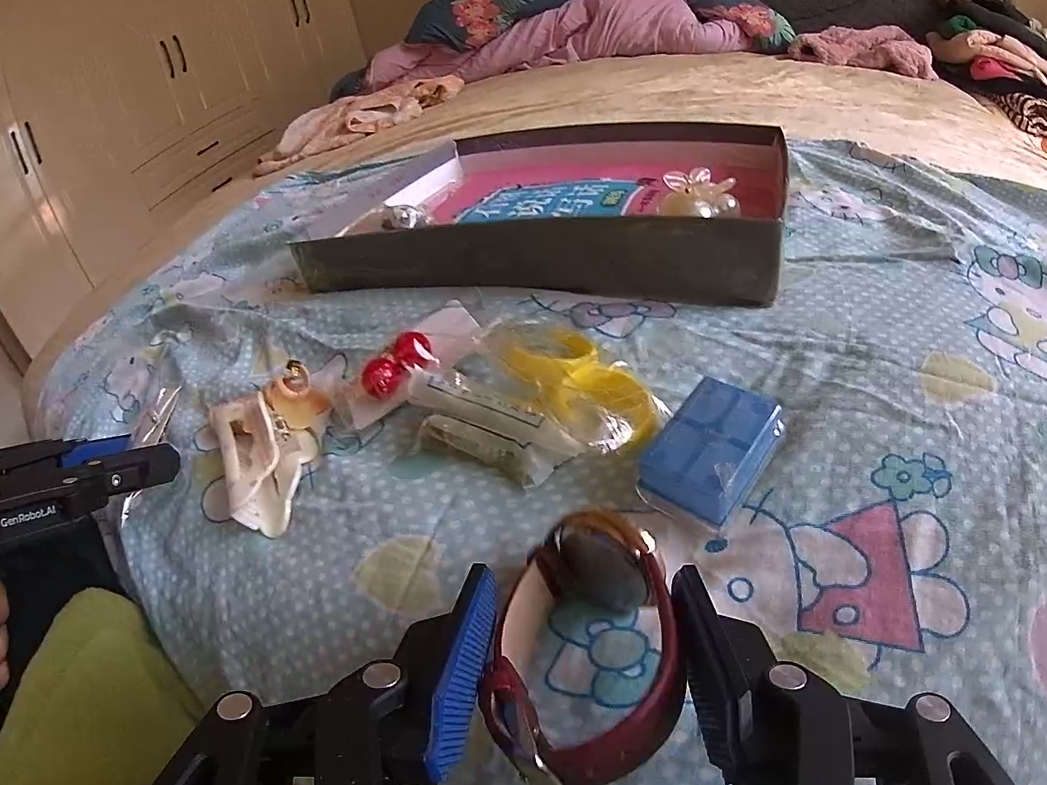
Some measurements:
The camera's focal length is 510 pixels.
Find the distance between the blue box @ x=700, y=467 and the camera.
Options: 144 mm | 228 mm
144 mm
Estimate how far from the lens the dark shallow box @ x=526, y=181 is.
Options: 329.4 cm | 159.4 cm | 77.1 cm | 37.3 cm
37.3 cm
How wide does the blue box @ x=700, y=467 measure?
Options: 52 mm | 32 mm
32 mm
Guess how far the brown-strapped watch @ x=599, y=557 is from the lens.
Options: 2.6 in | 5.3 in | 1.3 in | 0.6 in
5.3 in
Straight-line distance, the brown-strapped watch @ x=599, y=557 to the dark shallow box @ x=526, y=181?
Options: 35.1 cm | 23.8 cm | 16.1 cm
35.1 cm
